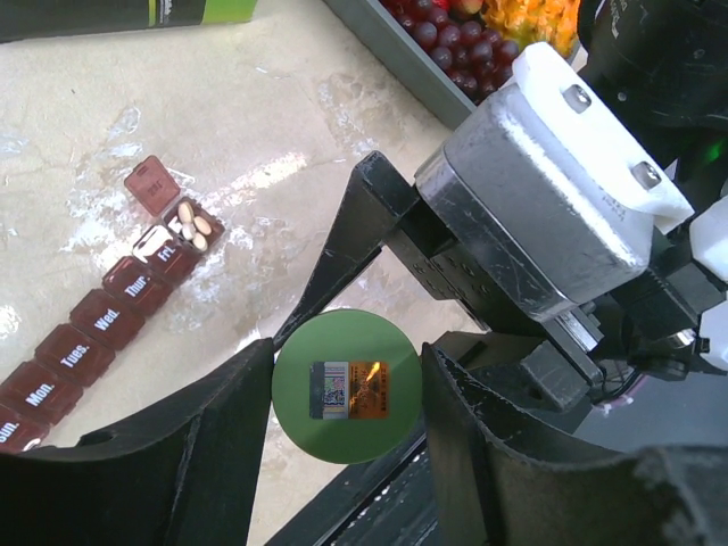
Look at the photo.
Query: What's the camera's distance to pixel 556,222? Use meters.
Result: Pixel 556,222 sits about 0.078 meters away.
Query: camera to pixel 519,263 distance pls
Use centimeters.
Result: Approximately 8.7 centimeters.
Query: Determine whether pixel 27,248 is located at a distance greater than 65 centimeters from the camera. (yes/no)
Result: No.
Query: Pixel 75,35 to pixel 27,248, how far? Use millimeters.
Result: Estimated: 155 millimeters.
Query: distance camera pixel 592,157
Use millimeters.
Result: 75 millimeters or so.
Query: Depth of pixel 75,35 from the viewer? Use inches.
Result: The depth is 12.3 inches.
